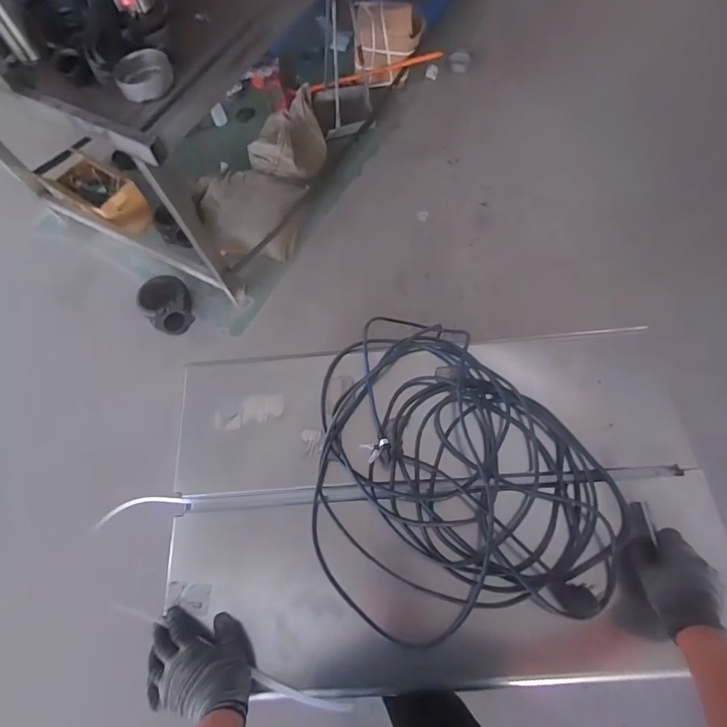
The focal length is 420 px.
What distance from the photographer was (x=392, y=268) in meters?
1.79

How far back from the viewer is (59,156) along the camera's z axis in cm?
174.2

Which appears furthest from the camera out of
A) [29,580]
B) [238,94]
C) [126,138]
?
[238,94]

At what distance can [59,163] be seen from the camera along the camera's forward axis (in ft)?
5.75

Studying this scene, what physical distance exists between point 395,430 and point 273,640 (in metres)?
0.38

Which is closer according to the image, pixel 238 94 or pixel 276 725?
pixel 276 725

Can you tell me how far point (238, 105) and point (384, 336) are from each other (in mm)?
1510

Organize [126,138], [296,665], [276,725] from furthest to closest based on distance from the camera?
[276,725]
[126,138]
[296,665]

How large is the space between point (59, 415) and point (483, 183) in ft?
6.90

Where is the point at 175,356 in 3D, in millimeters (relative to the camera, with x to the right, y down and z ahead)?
(-735, -26, 1642)

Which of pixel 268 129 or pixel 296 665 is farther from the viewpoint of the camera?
pixel 268 129

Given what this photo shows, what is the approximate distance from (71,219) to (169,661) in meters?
1.88

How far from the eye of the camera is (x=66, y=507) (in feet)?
6.25

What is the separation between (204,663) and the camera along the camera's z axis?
1.922ft

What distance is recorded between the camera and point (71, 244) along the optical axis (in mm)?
1805

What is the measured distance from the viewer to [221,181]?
184.5cm

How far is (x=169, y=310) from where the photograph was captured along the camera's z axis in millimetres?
1587

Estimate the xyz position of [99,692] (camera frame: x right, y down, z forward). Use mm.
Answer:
(-1214, 1517, 1898)

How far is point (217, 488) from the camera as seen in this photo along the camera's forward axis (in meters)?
0.75

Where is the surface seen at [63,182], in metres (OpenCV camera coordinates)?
(-1.239, -0.749, 1.749)

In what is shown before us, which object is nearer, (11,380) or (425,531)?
(425,531)

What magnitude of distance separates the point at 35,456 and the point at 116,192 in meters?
1.13

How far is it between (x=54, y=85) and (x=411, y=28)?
63.75 inches
